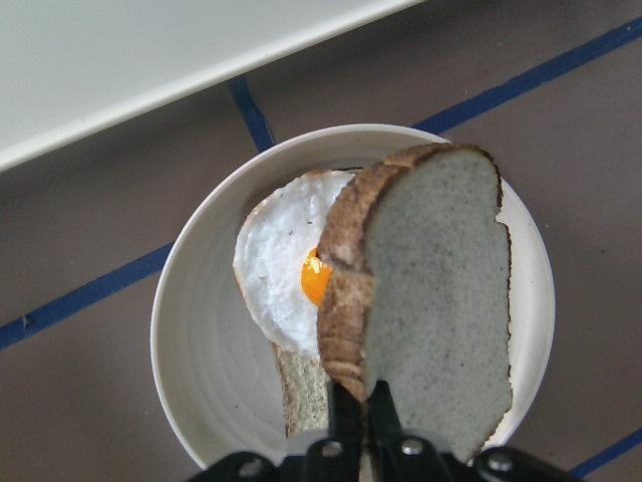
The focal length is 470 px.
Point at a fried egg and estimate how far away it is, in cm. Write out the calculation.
Position in the image: (282, 276)
Endpoints: (270, 339), (300, 177)
Size in pixels = sqrt((300 - 270)^2 + (339 - 177)^2) = 165 px
Physical size: about 7.7 cm
Depth = focal length * physical size / size in pixels = 470 * 7.7 / 165 = 21.9 cm
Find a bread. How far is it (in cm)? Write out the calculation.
Position in the image: (413, 311)
Endpoints: (411, 148), (415, 426)
Size in pixels = sqrt((415 - 411)^2 + (426 - 148)^2) = 278 px
Physical size: about 9.2 cm
Depth = focal length * physical size / size in pixels = 470 * 9.2 / 278 = 15.6 cm
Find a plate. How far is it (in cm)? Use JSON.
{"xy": [213, 360], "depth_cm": 23.0}
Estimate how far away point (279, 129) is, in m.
0.23
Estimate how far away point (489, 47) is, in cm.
23.8
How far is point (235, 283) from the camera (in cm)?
23.0
